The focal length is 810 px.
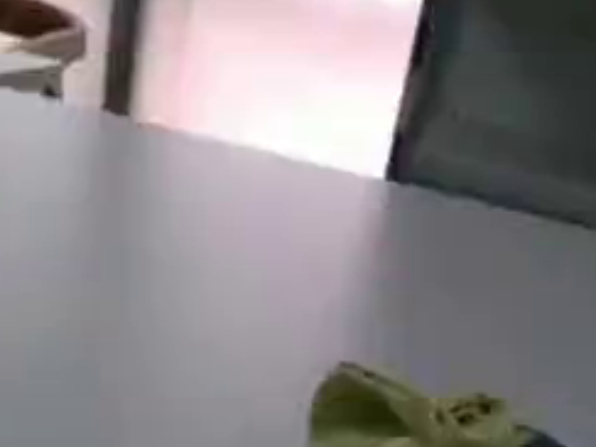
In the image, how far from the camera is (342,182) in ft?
2.076

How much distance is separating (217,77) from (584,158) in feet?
2.723

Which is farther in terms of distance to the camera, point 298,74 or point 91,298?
point 298,74

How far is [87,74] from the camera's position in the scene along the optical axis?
1914mm

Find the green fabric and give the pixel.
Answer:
[420,445]

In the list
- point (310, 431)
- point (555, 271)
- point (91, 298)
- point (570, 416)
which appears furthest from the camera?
point (555, 271)

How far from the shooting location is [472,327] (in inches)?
15.38

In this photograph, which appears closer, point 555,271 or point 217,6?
point 555,271

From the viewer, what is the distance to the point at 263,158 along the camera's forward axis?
0.665 meters

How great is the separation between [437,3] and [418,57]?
0.070m

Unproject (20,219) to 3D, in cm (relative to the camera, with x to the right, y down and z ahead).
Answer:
(-13.9, -0.1, 42.5)

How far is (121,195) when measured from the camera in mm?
498

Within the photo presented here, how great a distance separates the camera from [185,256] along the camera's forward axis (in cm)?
41.7

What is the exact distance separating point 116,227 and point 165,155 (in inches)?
6.96

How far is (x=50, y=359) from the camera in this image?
294 millimetres

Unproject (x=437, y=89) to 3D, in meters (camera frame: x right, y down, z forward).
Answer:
(0.263, -0.246, 1.521)

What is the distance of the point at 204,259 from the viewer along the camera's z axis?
1.372 ft

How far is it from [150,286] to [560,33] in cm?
125.7
